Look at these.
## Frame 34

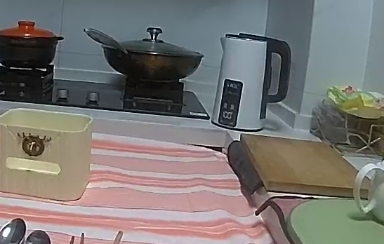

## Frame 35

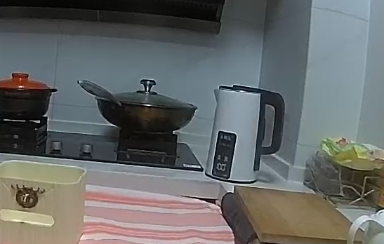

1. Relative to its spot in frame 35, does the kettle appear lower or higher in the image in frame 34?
higher
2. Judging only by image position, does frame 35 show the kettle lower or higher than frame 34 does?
lower
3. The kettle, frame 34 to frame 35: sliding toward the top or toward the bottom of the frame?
toward the bottom
